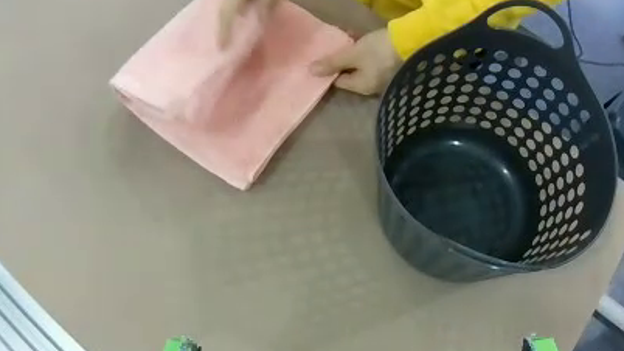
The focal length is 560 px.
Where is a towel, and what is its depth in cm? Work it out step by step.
Location: (230, 104)
Opposite edges: (172, 20), (298, 121)
Size in pixels = √((298 - 172)² + (121 - 20)²) = 161 px
Actual size ≈ 20.5 cm
Depth = focal length · actual size / size in pixels = 560 · 20.5 / 161 = 71.3 cm
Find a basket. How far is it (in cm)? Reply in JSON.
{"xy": [495, 143], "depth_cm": 68.6}
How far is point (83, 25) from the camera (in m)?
0.748
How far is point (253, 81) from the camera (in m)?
0.708
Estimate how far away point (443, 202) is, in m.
0.687
